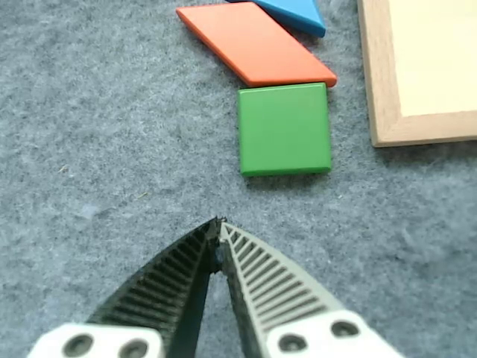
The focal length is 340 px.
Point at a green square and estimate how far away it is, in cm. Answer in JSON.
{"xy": [285, 128], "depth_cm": 13.0}
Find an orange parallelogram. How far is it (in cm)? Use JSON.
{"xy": [255, 43], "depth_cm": 13.7}
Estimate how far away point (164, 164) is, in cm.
14.6
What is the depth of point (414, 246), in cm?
12.6
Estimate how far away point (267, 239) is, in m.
0.136
